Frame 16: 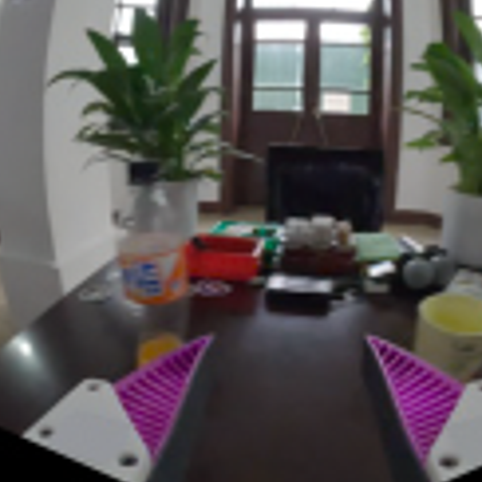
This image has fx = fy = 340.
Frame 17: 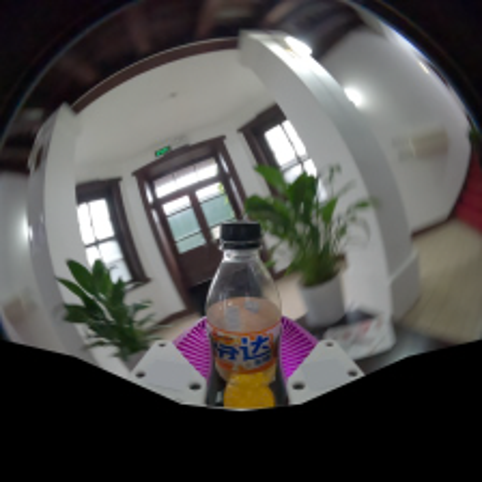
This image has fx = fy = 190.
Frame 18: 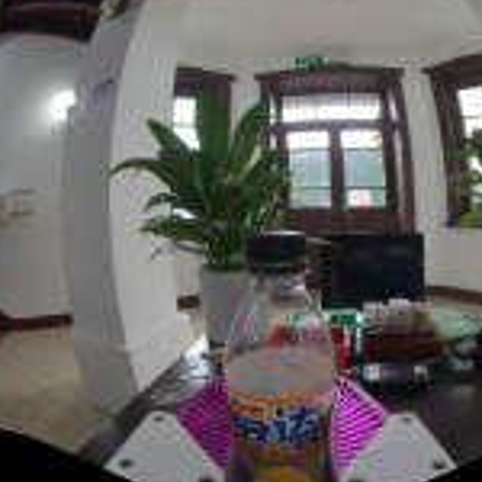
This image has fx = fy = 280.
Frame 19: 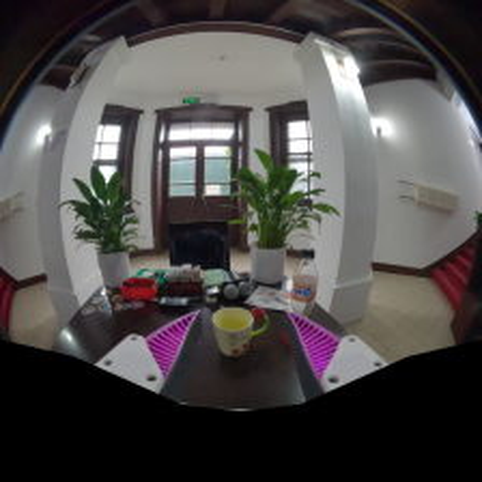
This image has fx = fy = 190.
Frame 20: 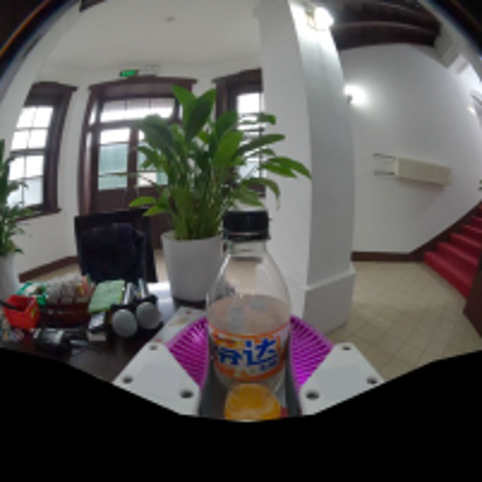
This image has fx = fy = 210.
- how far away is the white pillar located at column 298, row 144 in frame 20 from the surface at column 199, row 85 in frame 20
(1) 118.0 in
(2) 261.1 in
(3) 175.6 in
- 1
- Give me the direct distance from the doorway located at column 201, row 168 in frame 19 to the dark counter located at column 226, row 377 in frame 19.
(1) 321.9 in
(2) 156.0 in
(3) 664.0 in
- 2
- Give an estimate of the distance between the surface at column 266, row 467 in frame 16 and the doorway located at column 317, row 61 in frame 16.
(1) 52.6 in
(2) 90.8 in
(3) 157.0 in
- 3
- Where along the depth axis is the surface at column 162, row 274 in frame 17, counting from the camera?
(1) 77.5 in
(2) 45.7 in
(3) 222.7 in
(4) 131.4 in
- 4
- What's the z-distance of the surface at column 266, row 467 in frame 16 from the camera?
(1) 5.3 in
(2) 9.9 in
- 2
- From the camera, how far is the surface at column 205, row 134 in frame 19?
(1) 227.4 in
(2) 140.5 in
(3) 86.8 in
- 2
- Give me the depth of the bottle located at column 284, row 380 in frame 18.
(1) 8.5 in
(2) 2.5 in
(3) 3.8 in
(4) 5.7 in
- 3
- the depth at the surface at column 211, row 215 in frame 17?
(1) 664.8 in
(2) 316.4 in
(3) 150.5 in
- 3
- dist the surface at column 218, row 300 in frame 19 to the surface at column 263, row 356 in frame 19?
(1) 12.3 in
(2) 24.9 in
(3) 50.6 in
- 1
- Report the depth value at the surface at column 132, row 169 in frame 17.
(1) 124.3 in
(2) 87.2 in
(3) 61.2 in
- 1
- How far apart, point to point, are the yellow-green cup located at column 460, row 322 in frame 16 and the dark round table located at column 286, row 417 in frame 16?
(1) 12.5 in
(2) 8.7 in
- 2
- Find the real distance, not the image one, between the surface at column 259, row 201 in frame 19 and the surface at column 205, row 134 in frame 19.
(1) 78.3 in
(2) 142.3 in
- 2
